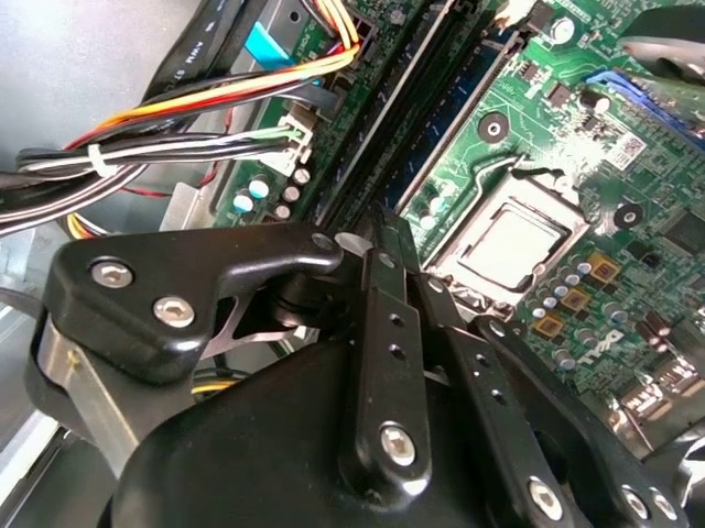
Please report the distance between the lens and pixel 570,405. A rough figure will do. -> 10 cm
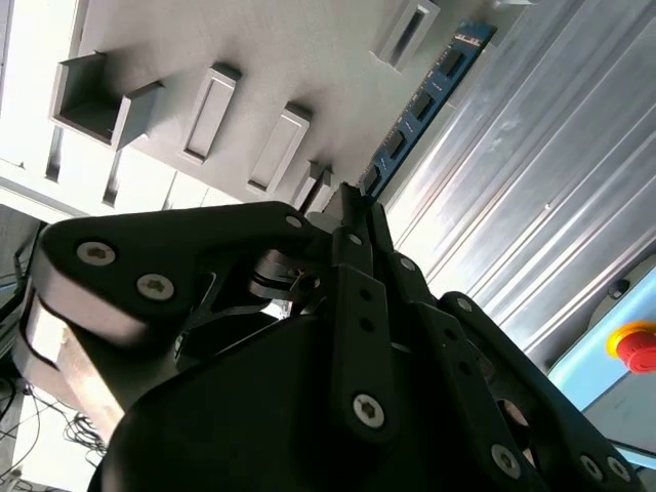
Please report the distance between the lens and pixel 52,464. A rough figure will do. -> 177 cm
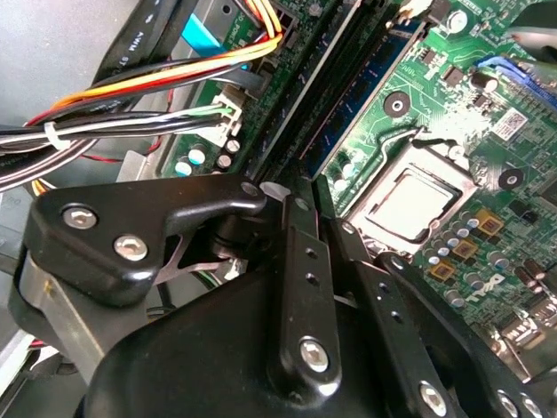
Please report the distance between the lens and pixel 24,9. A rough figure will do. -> 15 cm
